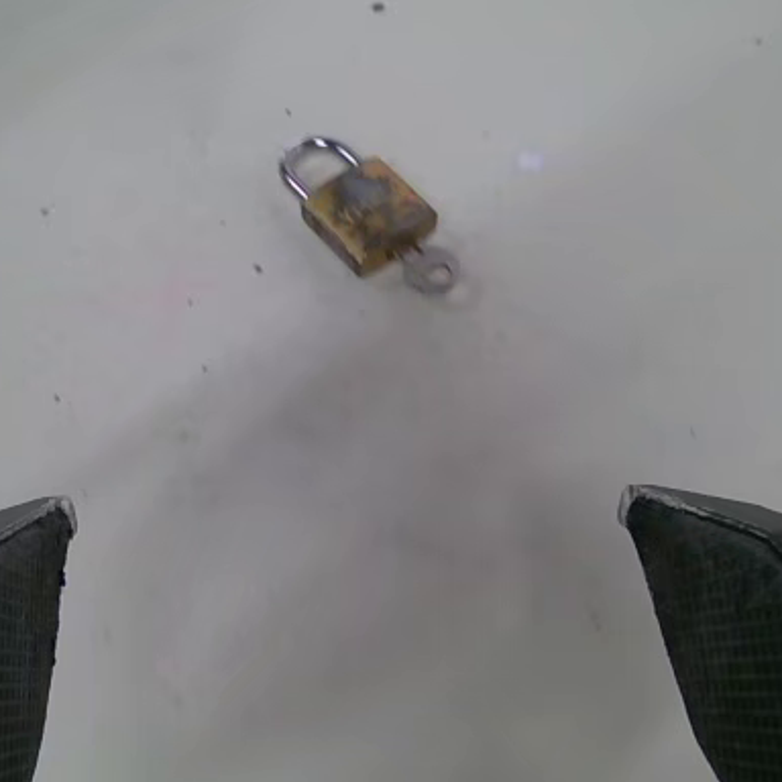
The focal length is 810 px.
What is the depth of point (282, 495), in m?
0.160
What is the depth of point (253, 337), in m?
0.179
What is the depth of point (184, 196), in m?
0.200
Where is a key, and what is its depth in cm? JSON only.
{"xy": [430, 267], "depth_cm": 18.0}
